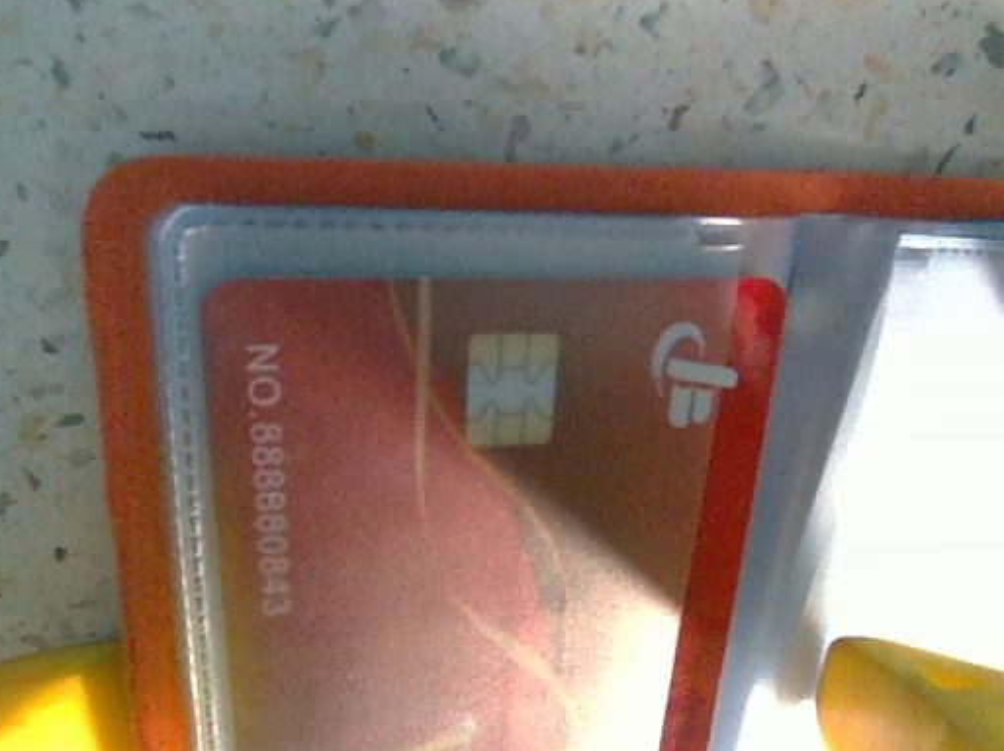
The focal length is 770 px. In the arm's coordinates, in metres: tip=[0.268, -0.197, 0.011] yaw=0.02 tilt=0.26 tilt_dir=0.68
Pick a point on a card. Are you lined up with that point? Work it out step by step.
Card: at (486, 480)
Going straight down, the gripper lands at: (481, 675)
Gap right in the picture: about -0.001 m
Gap up in the picture: about 0.030 m
Picture right, in the arm's axes = (cos(yaw), sin(yaw)) = (cos(0.02), sin(0.02)) = (1.000, 0.020)
Picture up, in the arm's axes = (-sin(yaw), cos(yaw)) = (-0.020, 1.000)
Move = gap right * picture right + gap up * picture up = -0.001 * (1.000, 0.020) + 0.030 * (-0.020, 1.000) = (-0.002, 0.030) m
Target = tip + move = (0.268, -0.197) + (-0.002, 0.030) = (0.266, -0.167) m
Distance to move = sqrt((-0.002)^2 + 0.030^2) = 0.030 m
Lined up (within 0.02 m)? 0.030 >= 0.02, so no
